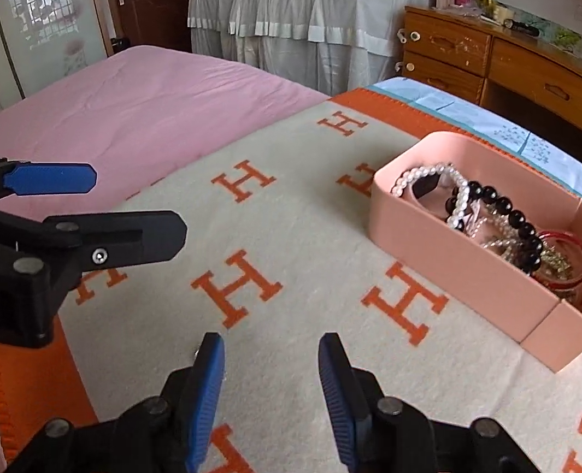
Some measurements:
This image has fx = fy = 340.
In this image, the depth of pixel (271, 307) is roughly 19.9 centimeters.
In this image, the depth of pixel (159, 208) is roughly 27.1 centimeters.
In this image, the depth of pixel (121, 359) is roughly 17.4 centimeters.
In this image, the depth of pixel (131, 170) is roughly 55.5 centimeters.
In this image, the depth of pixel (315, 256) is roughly 22.6 centimeters.
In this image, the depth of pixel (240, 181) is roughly 29.3 centimeters.
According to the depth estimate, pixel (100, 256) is 9.0 centimeters from the camera.
